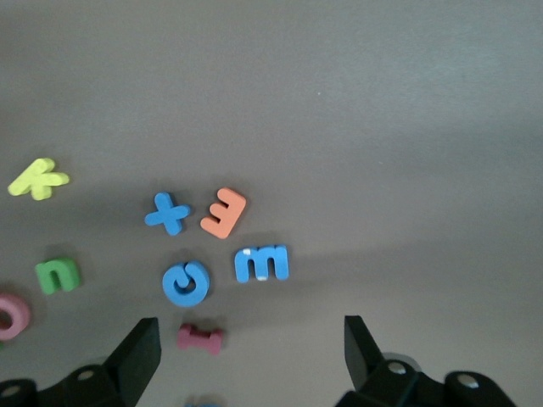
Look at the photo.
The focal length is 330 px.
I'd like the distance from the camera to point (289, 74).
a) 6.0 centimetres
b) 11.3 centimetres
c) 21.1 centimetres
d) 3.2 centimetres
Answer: c) 21.1 centimetres
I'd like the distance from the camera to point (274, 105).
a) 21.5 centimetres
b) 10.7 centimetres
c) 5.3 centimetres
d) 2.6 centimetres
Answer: a) 21.5 centimetres
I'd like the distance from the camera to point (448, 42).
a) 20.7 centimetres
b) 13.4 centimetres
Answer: a) 20.7 centimetres
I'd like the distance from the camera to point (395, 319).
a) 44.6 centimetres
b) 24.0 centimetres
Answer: b) 24.0 centimetres
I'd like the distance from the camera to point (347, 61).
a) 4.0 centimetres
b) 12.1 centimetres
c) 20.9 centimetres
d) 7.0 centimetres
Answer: c) 20.9 centimetres
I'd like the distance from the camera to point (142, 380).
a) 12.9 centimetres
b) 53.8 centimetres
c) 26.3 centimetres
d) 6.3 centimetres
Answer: a) 12.9 centimetres
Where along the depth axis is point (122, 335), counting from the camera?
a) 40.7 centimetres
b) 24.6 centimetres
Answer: b) 24.6 centimetres
